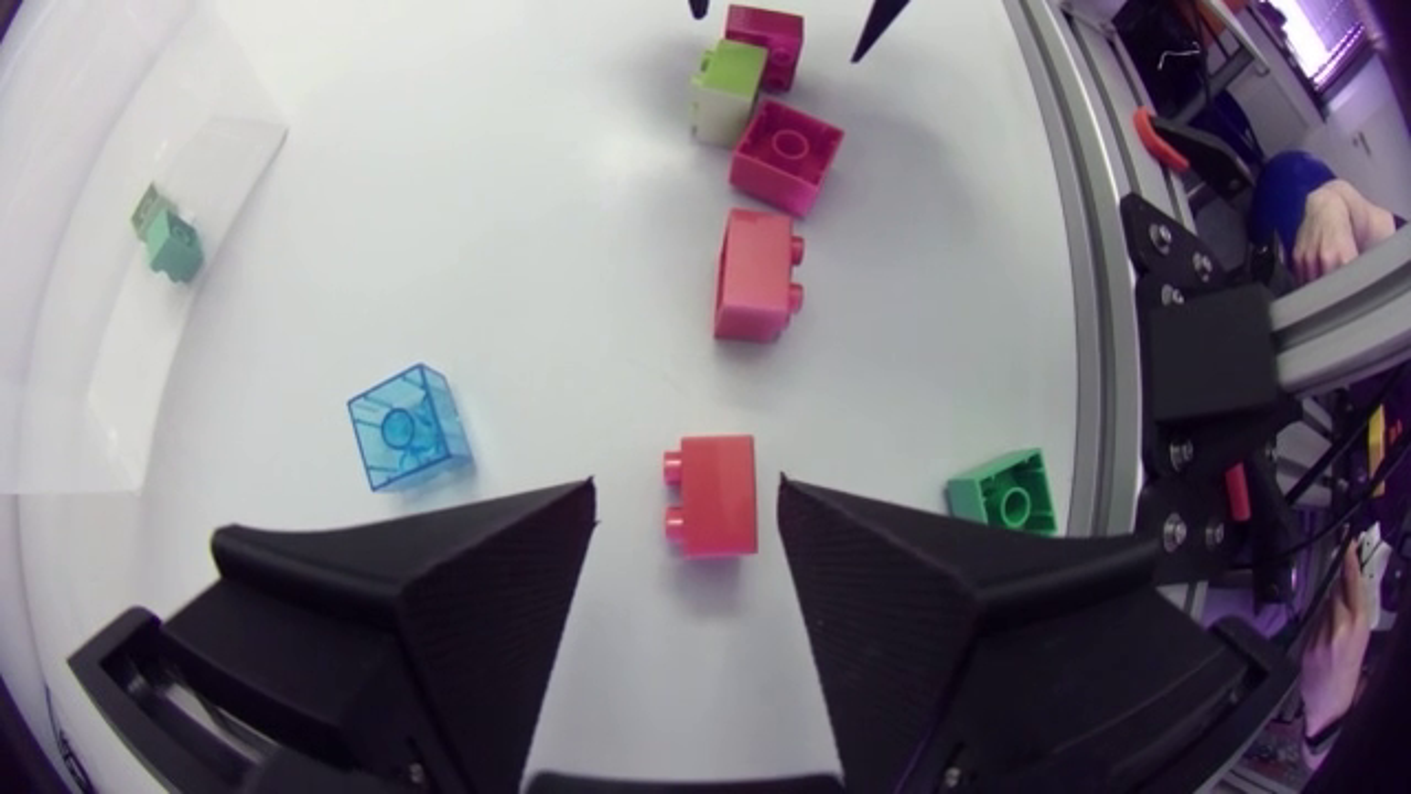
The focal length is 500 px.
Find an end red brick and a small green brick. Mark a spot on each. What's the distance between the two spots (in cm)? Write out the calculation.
End red brick: at (711, 490), depth: about 12.5 cm
Small green brick: at (1004, 490), depth: about 13.7 cm
Offset across the image: about 10.0 cm
Depth offset = 13.7 - 12.5 = 1.2 cm
Total distance = sqrt(offset across the image^2 + depth offset^2) = sqrt(10.0^2 + 1.2^2) = 10.1 cm
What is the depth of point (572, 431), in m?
0.158
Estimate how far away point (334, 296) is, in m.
0.168
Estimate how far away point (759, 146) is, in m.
0.170
